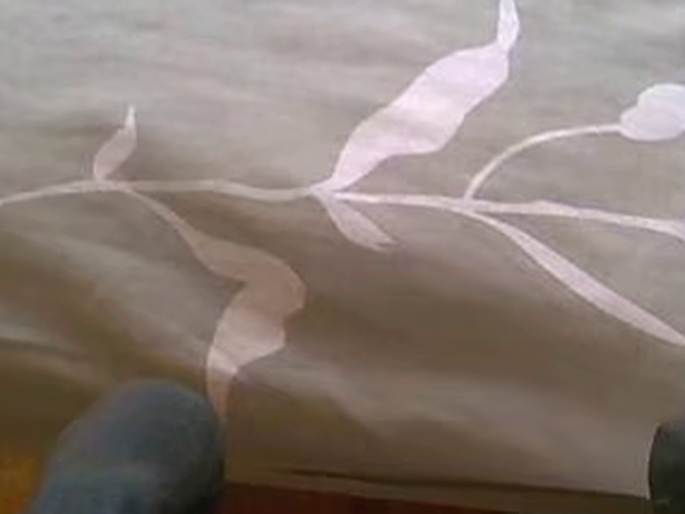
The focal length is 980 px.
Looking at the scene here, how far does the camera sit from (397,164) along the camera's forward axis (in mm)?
258

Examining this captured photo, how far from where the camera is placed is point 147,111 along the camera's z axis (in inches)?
10.66

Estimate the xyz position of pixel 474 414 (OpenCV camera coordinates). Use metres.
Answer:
(0.036, 0.044, 0.265)

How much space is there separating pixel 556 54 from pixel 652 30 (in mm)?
25

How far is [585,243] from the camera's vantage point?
0.814ft

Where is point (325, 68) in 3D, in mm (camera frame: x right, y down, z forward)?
(-5, -50, 266)

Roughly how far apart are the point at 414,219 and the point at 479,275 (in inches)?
0.88

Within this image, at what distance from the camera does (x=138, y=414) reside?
8.9 cm

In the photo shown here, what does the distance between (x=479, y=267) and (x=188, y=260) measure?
80mm

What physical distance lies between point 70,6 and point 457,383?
0.150 m

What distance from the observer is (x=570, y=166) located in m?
0.252

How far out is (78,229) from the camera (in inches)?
10.77

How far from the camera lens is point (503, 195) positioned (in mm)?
253

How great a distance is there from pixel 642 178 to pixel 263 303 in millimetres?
106

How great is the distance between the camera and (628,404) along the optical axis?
252mm

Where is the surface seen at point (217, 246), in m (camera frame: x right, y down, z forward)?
(-0.035, -0.003, 0.267)

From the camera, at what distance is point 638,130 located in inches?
9.90

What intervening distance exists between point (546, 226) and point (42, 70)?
14.5 centimetres
